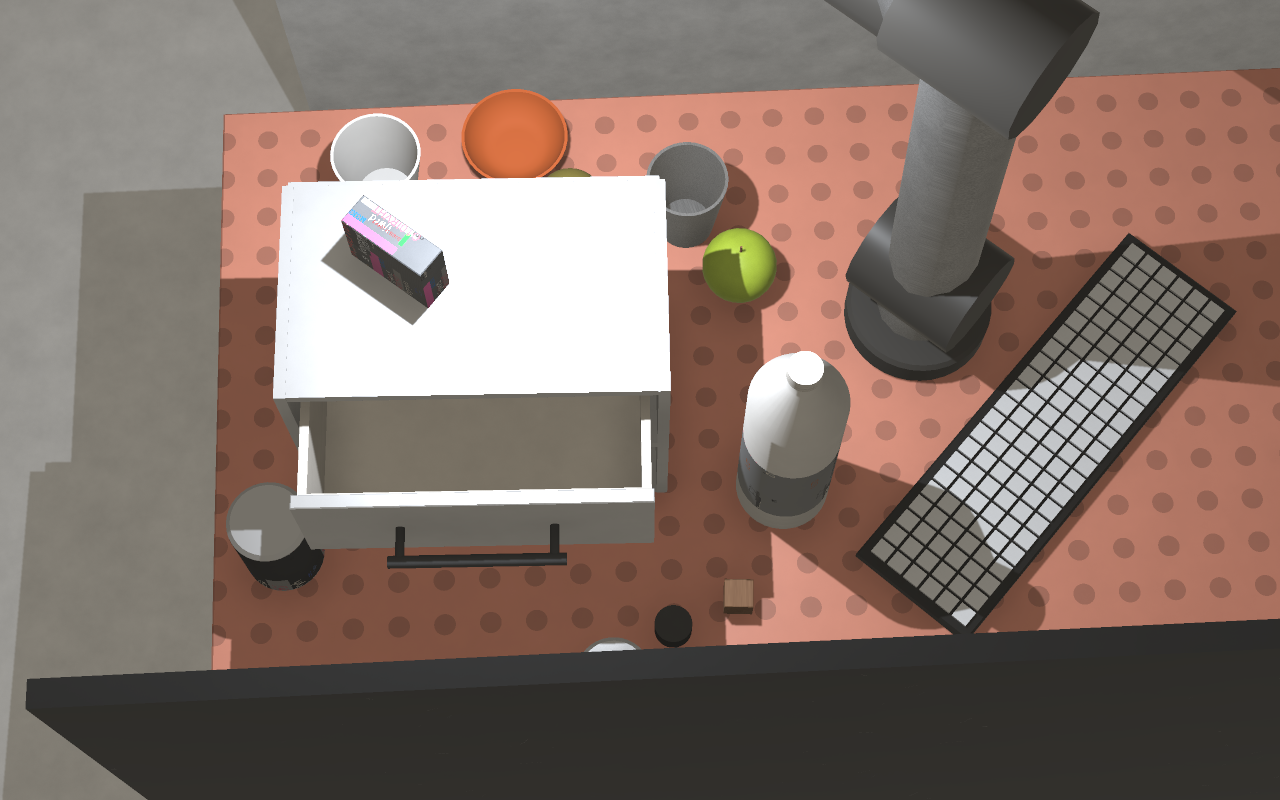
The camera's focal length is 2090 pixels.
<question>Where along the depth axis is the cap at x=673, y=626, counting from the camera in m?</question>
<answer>1.93</answer>
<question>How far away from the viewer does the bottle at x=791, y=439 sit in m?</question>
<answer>1.76</answer>
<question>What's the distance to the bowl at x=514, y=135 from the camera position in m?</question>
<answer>2.12</answer>
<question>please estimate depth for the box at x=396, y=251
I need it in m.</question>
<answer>1.70</answer>
